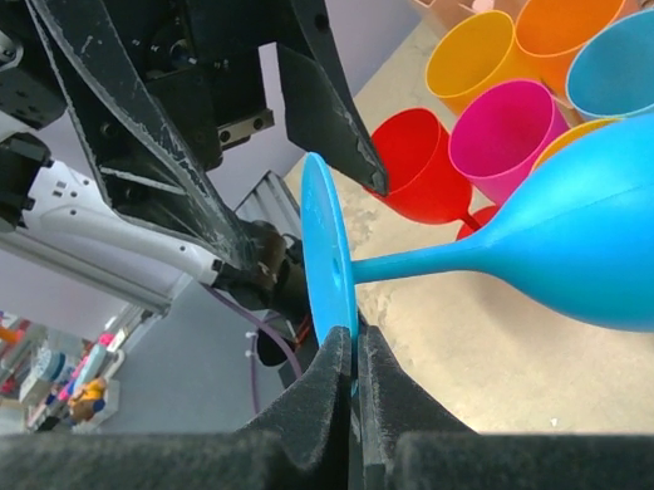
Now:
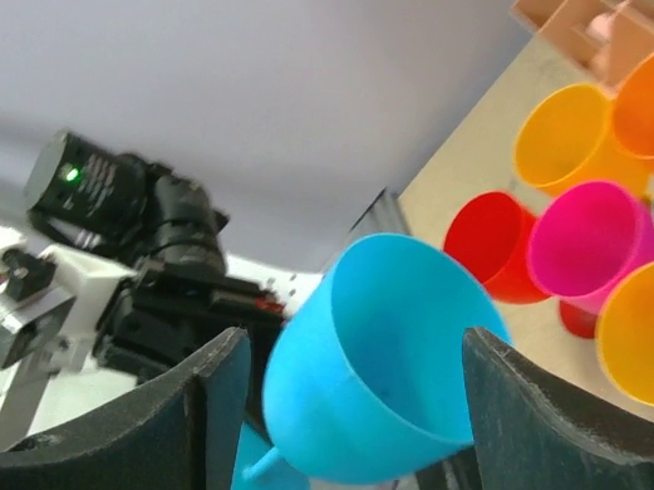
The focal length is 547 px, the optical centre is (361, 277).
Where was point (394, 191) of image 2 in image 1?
[279, 173]
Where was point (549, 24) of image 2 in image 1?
[436, 0]
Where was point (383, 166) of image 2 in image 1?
[270, 145]
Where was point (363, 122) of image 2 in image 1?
hidden
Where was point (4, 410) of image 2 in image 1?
out of view
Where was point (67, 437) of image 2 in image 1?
on the gripper
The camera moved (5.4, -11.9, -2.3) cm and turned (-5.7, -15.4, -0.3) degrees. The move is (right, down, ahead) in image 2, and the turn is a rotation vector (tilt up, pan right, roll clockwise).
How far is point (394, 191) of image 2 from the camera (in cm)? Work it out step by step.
Match in image 1: (279, 173)
Lens distortion: small
With the camera's turn undone = (279, 173) rotated by (5.7, 15.4, 0.3) degrees = (428, 115)
Parallax in y = 115 - 191 = -76 px
Pixels from centre = 115 - 277 = -162 px
Depth = (focal length × move down - pixels from centre × move ahead) / parallax = (547 × (-11.9) - (-162) × (-2.3)) / (-76) = (-6509.3 - 372.6) / (-76) = -6881.9 / (-76) = 90.6 cm
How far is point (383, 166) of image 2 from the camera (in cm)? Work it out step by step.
Match in image 1: (270, 145)
Lens distortion: small
With the camera's turn undone = (270, 145) rotated by (5.7, 15.4, 0.3) degrees = (419, 87)
Parallax in y = 87 - 166 = -79 px
Pixels from centre = 87 - 277 = -190 px
Depth = (focal length × move down - pixels from centre × move ahead) / parallax = (547 × (-11.9) - (-190) × (-2.3)) / (-79) = (-6509.3 - 437) / (-79) = -6946.3 / (-79) = 87.9 cm
